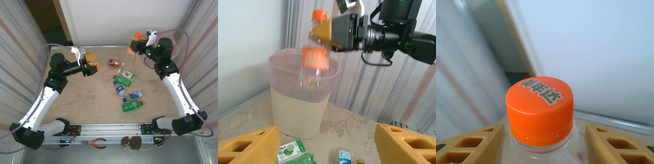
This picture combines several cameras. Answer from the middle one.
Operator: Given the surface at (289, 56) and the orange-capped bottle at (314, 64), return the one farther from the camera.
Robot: The surface at (289, 56).
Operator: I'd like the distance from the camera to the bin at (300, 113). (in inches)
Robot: 19.5 in.
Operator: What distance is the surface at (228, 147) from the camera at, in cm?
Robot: 6.7 cm.
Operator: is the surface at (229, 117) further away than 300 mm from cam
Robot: Yes.
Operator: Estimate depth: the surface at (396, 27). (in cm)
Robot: 29.5 cm.
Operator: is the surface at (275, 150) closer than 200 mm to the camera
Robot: Yes.
